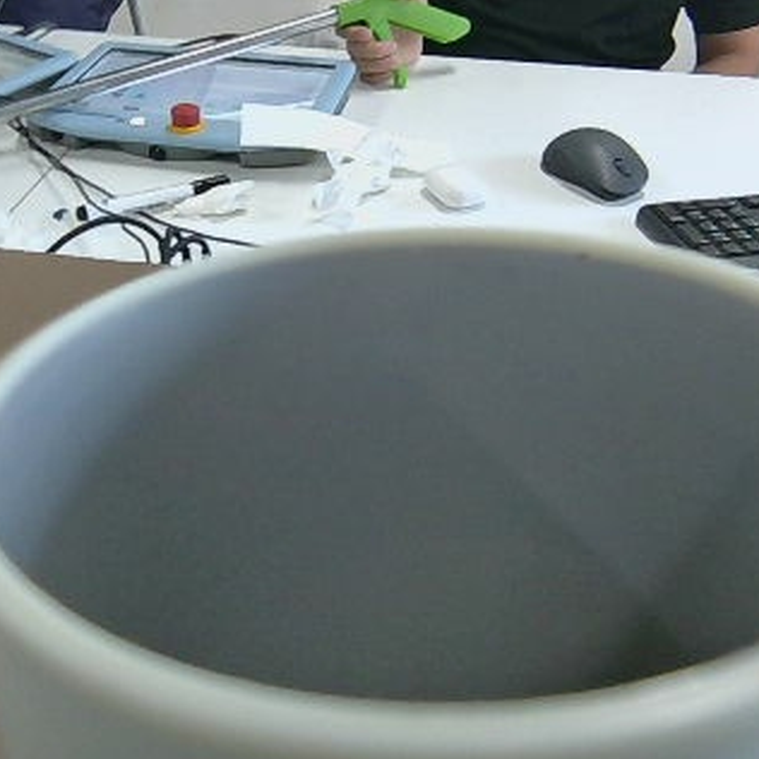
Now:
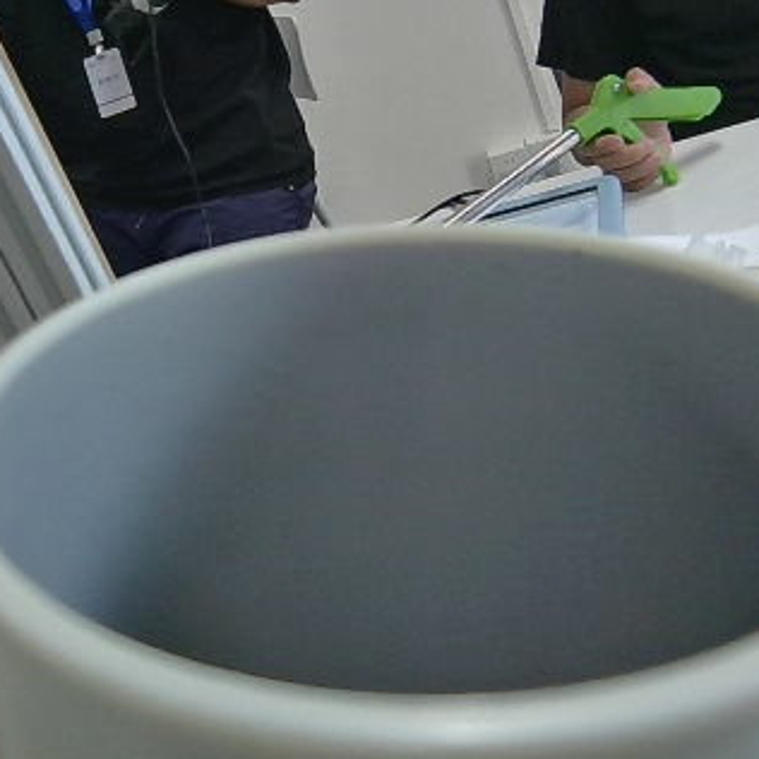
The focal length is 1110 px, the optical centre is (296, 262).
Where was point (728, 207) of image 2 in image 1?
[428, 121]
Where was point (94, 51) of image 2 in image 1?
out of view
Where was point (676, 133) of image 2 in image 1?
[425, 47]
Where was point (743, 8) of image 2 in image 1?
out of view
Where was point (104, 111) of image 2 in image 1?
out of view
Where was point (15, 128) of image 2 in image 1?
out of view
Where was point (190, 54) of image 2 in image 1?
out of view
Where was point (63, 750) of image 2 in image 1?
on the gripper
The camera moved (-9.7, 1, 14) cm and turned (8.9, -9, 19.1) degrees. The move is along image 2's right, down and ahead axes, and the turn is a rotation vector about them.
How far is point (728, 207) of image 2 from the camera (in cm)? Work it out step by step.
Same point in image 1: (428, 121)
Lens distortion: small
With the camera's turn undone = (428, 121) rotated by (-8.9, 9, -19.1) degrees = (578, 225)
Shift in x = 578 - 728 = -150 px
Pixels from centre = 578 - 296 = 282 px
Depth = (focal length * move right - pixels from centre * move ahead) / shift = (1110 * (-9.7) - 282 * 14) / (-150) = (-10767 - 3948) / (-150) = -14715 / (-150) = 98.1 cm
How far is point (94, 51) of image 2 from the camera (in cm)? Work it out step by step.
Same point in image 1: out of view, so can't triangulate
Depth by eye ~ 151.7 cm
